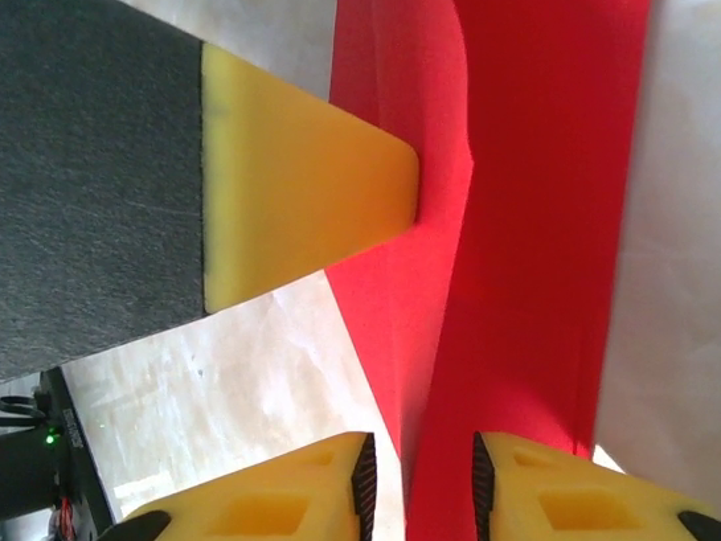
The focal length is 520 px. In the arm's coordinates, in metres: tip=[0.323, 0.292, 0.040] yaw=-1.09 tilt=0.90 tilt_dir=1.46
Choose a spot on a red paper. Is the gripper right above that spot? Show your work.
Red paper: pixel (499, 42)
Going straight down, the gripper lands at: (505, 428)
Gap right in the picture ≈ 0.003 m
Gap up in the picture ≈ 0.079 m
Picture right, in the arm's axes = (cos(yaw), sin(yaw)) = (cos(-1.09), sin(-1.09)) = (0.462, -0.887)
Picture up, in the arm's axes = (-sin(yaw), cos(yaw)) = (0.887, 0.462)
Move = gap right × picture right + gap up × picture up = 0.003 × (0.462, -0.887) + 0.079 × (0.887, 0.462) = (0.071, 0.034) m
Target = tip + move = (0.323, 0.292) + (0.071, 0.034) = (0.394, 0.326) m
Length of the move = √(0.071² + 0.034²) = 0.079 m
Lined up (within 0.02 m)? 0.079 ≥ 0.02, so no
